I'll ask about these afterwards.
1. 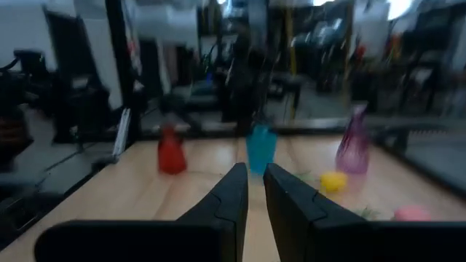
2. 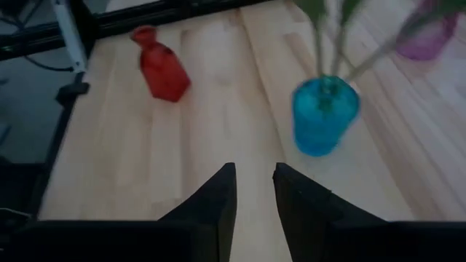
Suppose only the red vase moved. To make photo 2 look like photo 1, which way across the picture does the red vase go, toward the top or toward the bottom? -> toward the bottom
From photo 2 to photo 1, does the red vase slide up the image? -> no
